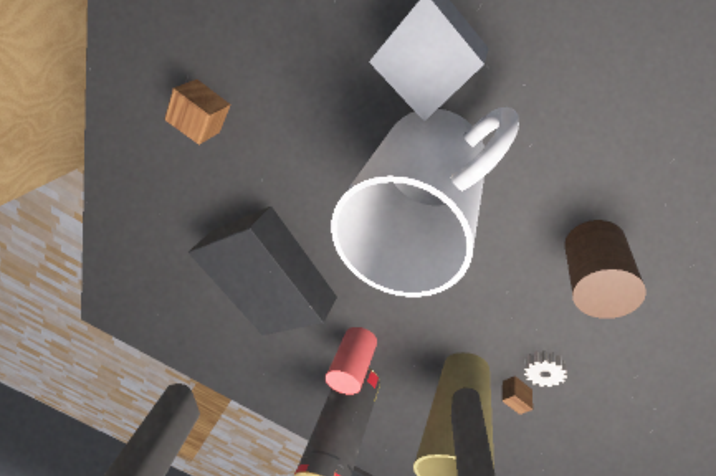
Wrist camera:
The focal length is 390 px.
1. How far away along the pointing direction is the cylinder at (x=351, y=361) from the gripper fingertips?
21.7 cm.
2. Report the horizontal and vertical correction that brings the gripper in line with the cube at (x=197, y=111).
Left by 12.9 cm; up by 4.8 cm.
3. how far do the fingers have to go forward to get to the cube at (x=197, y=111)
21.3 cm.
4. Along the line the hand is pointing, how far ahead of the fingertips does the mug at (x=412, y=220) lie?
19.0 cm.
